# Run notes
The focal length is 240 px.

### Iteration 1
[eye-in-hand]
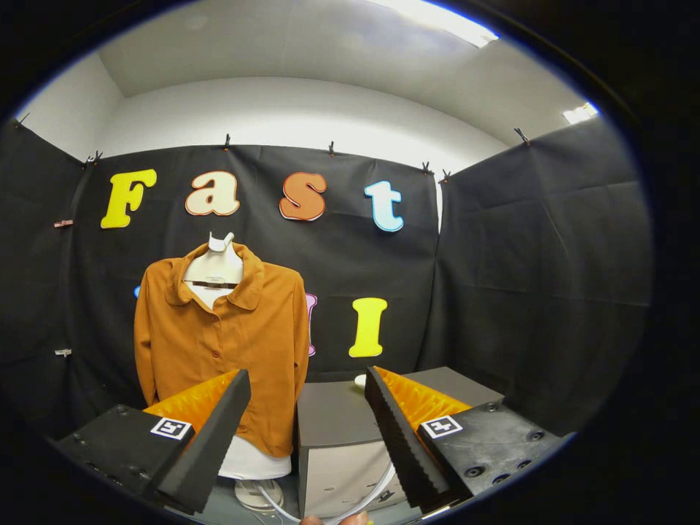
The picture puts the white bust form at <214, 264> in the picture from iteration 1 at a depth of 19.3 in.
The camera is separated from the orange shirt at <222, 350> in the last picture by 17.5 in.

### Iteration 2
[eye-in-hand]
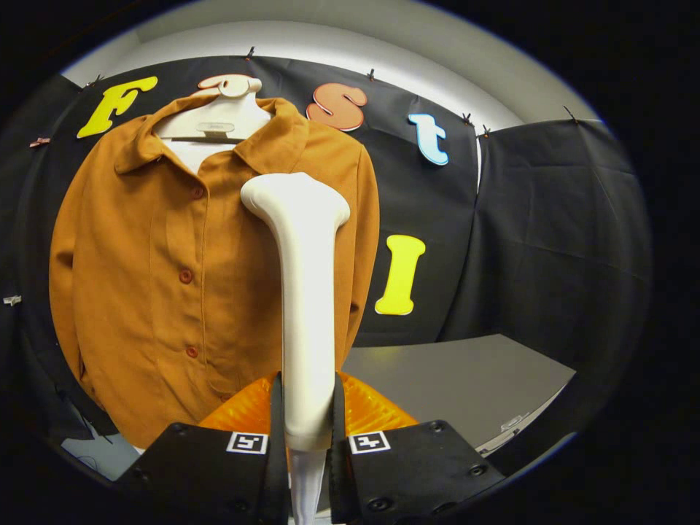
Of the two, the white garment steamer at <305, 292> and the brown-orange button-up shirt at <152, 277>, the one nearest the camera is the white garment steamer.
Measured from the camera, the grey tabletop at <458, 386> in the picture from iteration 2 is 12.5 in away.
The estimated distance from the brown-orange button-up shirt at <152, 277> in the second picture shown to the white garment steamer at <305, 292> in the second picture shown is 7.6 in.
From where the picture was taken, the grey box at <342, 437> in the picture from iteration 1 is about 14.2 in away.
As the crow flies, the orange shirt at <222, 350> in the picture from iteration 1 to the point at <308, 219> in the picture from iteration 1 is 27.5 in.
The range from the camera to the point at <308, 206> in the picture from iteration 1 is 38.8 in.
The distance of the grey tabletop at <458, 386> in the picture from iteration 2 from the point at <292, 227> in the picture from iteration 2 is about 15.2 in.
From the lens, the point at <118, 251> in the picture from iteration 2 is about 6.6 in away.
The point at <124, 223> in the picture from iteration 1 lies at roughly 26.1 in from the camera.
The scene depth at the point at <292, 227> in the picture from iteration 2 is 5.4 in.
